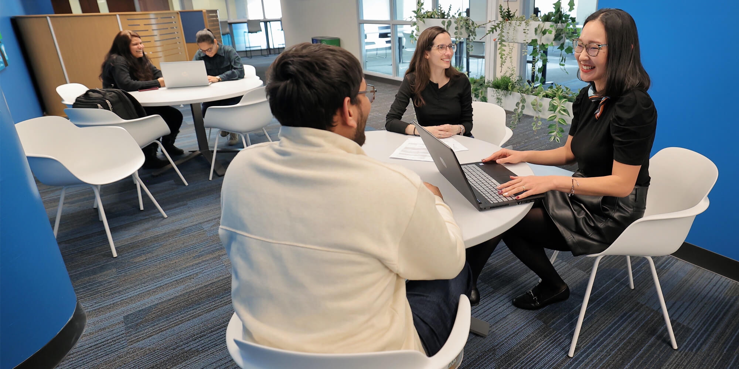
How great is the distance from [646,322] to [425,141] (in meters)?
1.33

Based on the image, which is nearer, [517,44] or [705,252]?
[705,252]

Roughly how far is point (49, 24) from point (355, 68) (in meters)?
6.53

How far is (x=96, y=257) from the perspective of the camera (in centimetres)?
270

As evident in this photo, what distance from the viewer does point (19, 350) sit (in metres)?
1.75

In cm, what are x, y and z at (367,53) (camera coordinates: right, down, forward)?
(-4, -261, 843)

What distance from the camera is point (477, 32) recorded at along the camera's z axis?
5512 mm

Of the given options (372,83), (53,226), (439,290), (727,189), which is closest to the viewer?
(439,290)

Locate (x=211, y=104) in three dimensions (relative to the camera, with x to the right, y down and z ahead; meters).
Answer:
(-1.73, -0.88, 4.65)

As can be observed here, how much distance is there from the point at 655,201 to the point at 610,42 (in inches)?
29.1

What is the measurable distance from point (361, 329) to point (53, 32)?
678cm

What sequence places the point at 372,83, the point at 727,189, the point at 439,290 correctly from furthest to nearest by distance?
the point at 372,83 → the point at 727,189 → the point at 439,290

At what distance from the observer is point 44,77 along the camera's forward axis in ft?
19.1

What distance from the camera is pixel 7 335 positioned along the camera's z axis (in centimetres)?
170

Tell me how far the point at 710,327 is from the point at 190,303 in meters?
2.48

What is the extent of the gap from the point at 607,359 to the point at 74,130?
328 centimetres

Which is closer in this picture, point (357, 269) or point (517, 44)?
point (357, 269)

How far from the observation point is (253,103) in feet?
11.5

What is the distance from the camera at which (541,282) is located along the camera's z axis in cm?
205

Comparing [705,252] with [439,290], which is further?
[705,252]

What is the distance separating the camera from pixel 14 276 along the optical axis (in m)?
1.71

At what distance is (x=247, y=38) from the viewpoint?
13.7 m

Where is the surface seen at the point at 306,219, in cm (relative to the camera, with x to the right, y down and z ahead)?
(-13, 7, 86)
